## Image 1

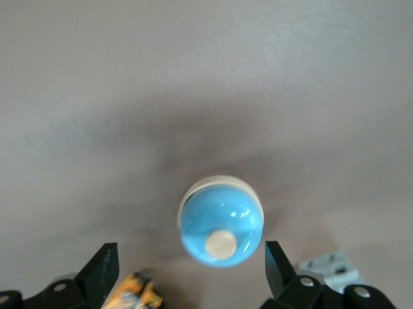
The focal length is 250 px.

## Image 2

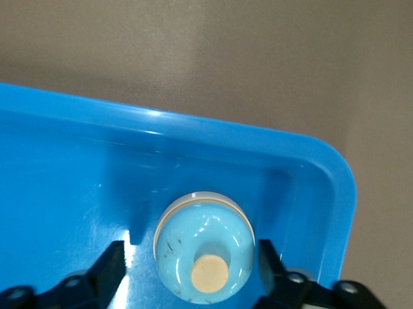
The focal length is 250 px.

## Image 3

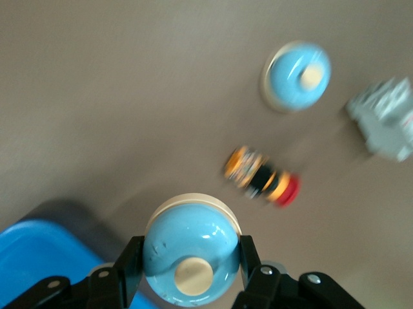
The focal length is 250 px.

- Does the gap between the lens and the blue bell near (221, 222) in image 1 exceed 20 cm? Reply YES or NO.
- NO
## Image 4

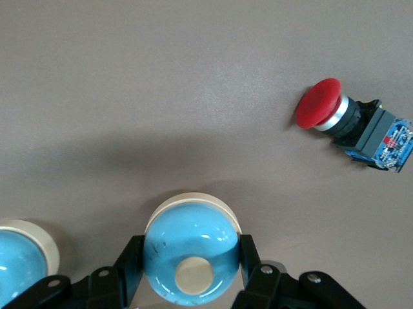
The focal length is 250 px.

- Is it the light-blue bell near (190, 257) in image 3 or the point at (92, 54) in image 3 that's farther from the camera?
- The point at (92, 54) in image 3
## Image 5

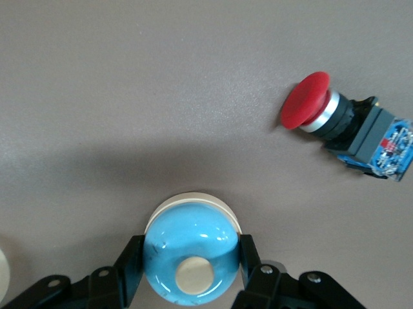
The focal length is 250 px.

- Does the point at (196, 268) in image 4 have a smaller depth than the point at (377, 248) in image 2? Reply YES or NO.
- YES
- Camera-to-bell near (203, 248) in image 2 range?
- 13.2 cm
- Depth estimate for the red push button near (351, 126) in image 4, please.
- 16.1 cm
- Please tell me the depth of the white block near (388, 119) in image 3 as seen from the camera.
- 24.6 cm
